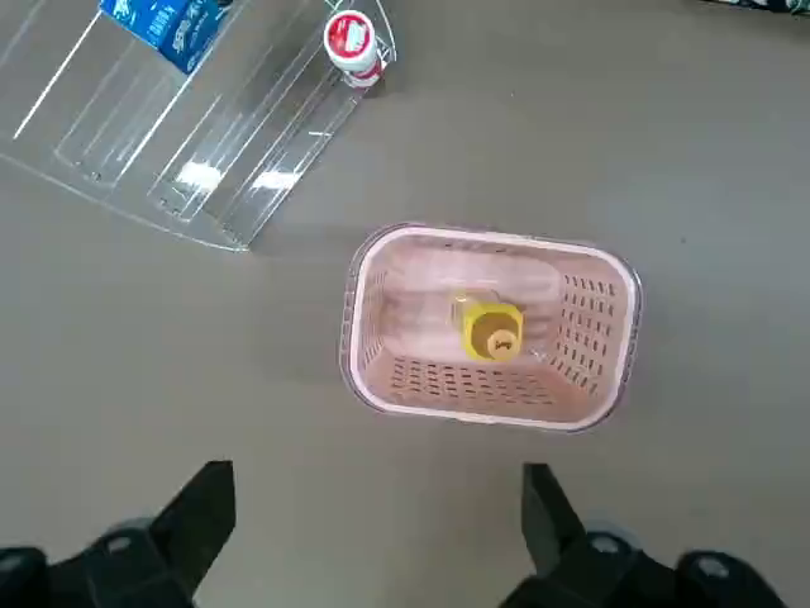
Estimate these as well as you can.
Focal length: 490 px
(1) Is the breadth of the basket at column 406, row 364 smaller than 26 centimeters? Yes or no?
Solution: yes
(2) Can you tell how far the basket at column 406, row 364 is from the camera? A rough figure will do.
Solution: 64 centimeters
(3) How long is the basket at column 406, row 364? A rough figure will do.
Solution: 30 centimeters
